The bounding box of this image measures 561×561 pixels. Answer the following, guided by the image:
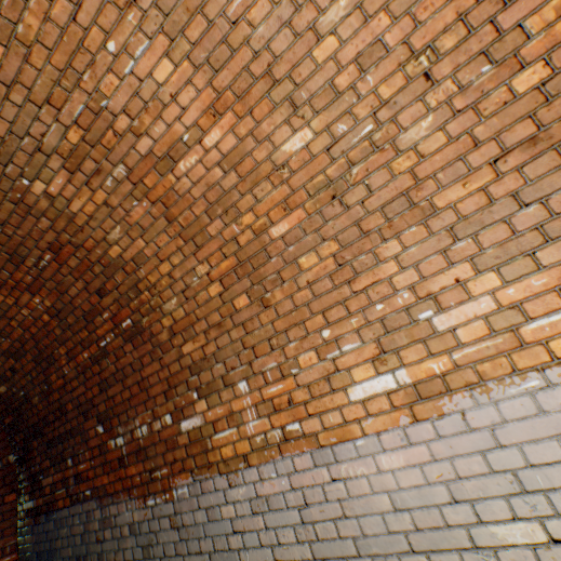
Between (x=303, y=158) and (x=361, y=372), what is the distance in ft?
4.34

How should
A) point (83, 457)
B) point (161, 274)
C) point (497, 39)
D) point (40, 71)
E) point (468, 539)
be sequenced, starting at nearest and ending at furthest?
point (497, 39) → point (468, 539) → point (40, 71) → point (161, 274) → point (83, 457)

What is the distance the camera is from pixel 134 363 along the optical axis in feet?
10.6

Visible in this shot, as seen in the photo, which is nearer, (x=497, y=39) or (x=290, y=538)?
(x=497, y=39)

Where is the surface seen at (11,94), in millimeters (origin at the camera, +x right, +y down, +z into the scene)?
(-1701, -1174, 1992)

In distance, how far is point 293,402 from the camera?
7.73 feet

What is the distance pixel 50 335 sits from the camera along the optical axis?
3630 millimetres

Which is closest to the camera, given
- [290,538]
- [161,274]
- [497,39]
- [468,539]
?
[497,39]

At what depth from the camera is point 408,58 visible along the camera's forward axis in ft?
5.64

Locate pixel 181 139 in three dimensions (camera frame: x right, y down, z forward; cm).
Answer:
(-66, -94, 220)

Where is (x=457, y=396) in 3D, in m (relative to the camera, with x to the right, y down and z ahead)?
(0.87, 0.57, 1.83)

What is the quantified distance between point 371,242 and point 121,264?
6.79 feet

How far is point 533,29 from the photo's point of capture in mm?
1535

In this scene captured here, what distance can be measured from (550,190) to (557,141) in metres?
0.22

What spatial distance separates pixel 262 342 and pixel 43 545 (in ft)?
13.6

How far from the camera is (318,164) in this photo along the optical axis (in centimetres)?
206

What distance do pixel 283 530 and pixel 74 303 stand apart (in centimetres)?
263

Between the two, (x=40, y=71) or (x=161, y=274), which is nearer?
(x=40, y=71)

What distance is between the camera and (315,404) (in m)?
2.27

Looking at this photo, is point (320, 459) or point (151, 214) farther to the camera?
point (151, 214)

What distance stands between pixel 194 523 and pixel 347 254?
241 cm

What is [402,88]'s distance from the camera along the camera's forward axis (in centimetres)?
178

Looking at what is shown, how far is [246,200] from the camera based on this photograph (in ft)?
7.55
